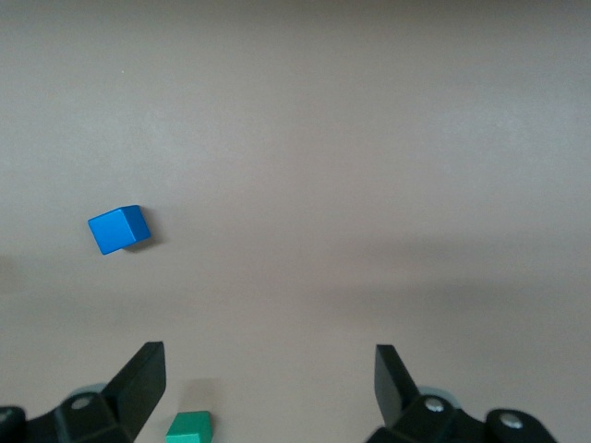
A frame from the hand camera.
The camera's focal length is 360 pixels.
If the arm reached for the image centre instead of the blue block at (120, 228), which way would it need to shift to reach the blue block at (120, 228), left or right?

left

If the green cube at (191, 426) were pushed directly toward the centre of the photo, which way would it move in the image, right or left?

right

